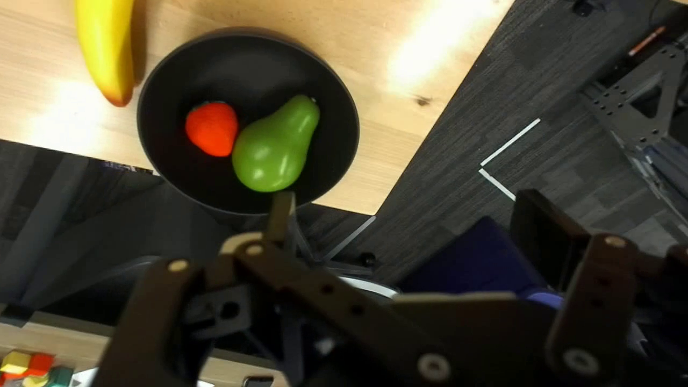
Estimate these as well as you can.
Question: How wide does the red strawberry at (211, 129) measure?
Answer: approximately 0.048 m

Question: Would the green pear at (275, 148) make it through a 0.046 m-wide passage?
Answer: no

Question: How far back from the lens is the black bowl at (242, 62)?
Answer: approximately 0.350 m

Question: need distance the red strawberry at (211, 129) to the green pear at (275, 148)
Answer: approximately 0.062 m

